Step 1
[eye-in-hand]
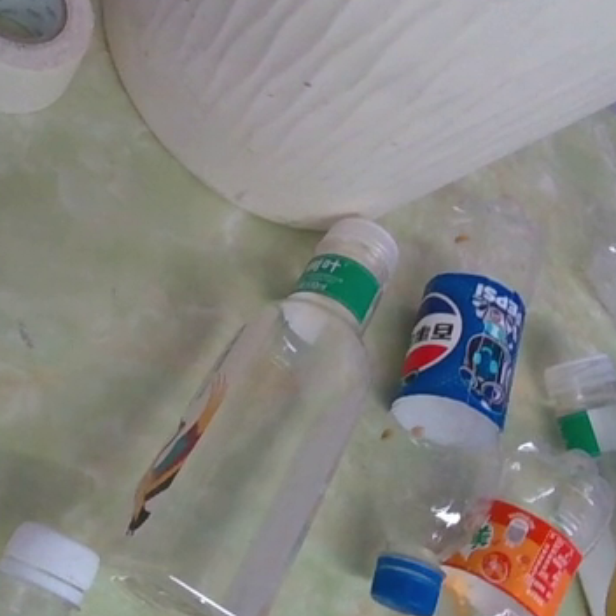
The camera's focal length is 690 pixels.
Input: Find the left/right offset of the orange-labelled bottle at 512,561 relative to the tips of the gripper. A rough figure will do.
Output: right: 12 centimetres
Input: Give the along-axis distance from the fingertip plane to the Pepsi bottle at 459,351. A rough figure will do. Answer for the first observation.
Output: ~23 centimetres
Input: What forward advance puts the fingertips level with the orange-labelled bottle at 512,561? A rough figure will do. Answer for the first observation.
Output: ~16 centimetres
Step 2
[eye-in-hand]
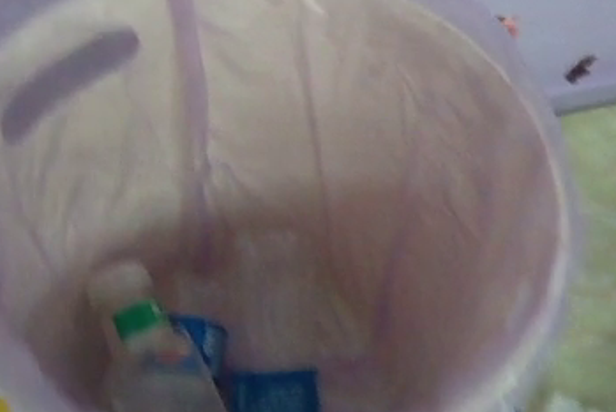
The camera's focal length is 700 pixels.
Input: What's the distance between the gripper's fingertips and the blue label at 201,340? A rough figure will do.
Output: ~40 centimetres
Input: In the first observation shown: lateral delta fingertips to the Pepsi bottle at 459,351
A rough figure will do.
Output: right: 10 centimetres
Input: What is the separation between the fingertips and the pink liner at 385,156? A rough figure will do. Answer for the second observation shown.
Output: ~34 centimetres
